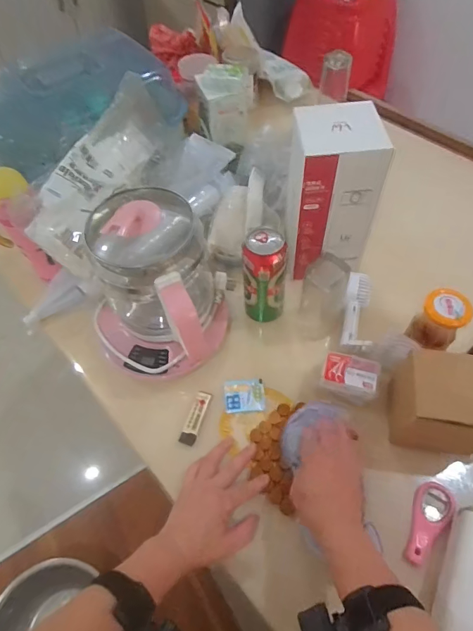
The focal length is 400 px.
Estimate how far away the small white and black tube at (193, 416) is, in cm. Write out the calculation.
Edge pixels: (206, 392), (184, 445)
Physical span parallel to the image plane ≈ 8.2 cm
Apparent span = √((206 - 184)² + (445 - 392)²) = 57 px
Distance = focal length × physical span / apparent span = 400 × 8.2 / 57 = 57.5 cm
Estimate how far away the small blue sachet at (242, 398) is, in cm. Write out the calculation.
Edge pixels: (224, 396), (265, 396)
Physical span parallel to the image plane ≈ 6.1 cm
Apparent span = 265 - 224 = 41 px
Distance = focal length × physical span / apparent span = 400 × 6.1 / 41 = 59.5 cm
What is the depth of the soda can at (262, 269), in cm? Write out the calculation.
Edge pixels: (264, 226), (264, 323)
Physical span parallel to the image plane ≈ 14.6 cm
Apparent span = 323 - 226 = 97 px
Distance = focal length × physical span / apparent span = 400 × 14.6 / 97 = 60.2 cm
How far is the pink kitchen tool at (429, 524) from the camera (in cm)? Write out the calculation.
Edge pixels: (433, 481), (418, 566)
Physical span parallel to the image plane ≈ 10.7 cm
Apparent span = √((433 - 418)² + (566 - 481)²) = 86 px
Distance = focal length × physical span / apparent span = 400 × 10.7 / 86 = 49.8 cm
